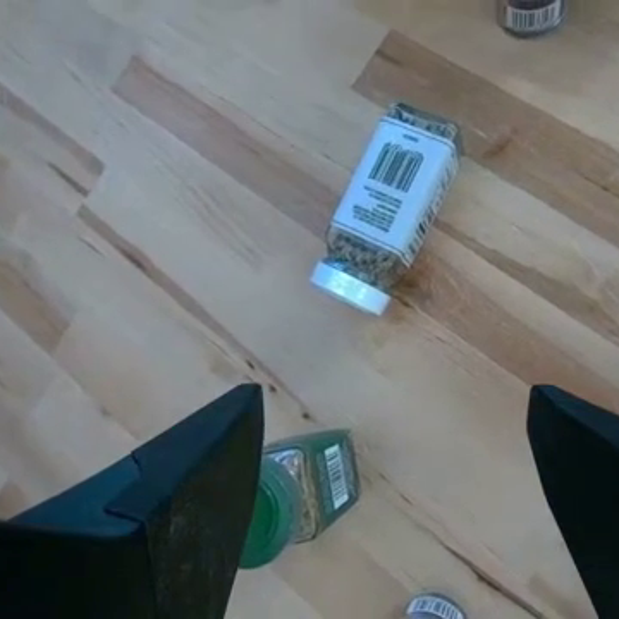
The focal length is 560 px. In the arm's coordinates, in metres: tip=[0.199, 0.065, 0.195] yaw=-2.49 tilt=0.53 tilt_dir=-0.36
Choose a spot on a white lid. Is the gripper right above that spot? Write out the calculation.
White lid: pixel (361, 294)
Spot straight below the gripper: (478, 375)
Error right in the picture ≈ -0.055 m
Error up in the picture ≈ 0.042 m
Picture right, in the arm's axes = (cos(yaw), sin(yaw)) = (cos(-2.49), sin(-2.49)) = (-0.795, -0.606)
Picture up, in the arm's axes = (-sin(yaw), cos(yaw)) = (0.606, -0.795)
Move = error right × picture right + error up × picture up = -0.055 × (-0.795, -0.606) + 0.042 × (0.606, -0.795) = (0.069, 0.000) m
Target = tip + move = (0.199, 0.065) + (0.069, 0.000) = (0.268, 0.065) m
Distance to move = √(0.069² + 0.000²) = 0.069 m
Lined up (within 0.02 m)? 0.069 ≥ 0.02, so no
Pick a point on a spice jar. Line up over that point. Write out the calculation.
Spice jar: pixel (403, 174)
Spot straight below the gripper: (478, 375)
Error right in the picture ≈ -0.033 m
Error up in the picture ≈ 0.103 m
Picture right, in the arm's axes = (cos(yaw), sin(yaw)) = (cos(-2.49), sin(-2.49)) = (-0.795, -0.606)
Picture up, in the arm's axes = (-sin(yaw), cos(yaw)) = (0.606, -0.795)
Move = error right × picture right + error up × picture up = -0.033 × (-0.795, -0.606) + 0.103 × (0.606, -0.795) = (0.089, -0.062) m
Target = tip + move = (0.199, 0.065) + (0.089, -0.062) = (0.288, 0.003) m
Distance to move = √(0.089² + (-0.062)²) = 0.108 m
Lined up already (within 0.02 m)? 0.108 ≥ 0.02, so no
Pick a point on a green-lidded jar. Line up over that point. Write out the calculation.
Green-lidded jar: pixel (308, 489)
Spot straight below the gripper: (478, 375)
Error right in the picture ≈ -0.068 m
Error up in the picture ≈ -0.049 m
Picture right, in the arm's axes = (cos(yaw), sin(yaw)) = (cos(-2.49), sin(-2.49)) = (-0.795, -0.606)
Picture up, in the arm's axes = (-sin(yaw), cos(yaw)) = (0.606, -0.795)
Move = error right × picture right + error up × picture up = -0.068 × (-0.795, -0.606) + (-0.049) × (0.606, -0.795) = (0.024, 0.080) m
Target = tip + move = (0.199, 0.065) + (0.024, 0.080) = (0.223, 0.145) m
Distance to move = √(0.024² + 0.080²) = 0.084 m
Lined up already (within 0.02 m)? 0.084 ≥ 0.02, so no
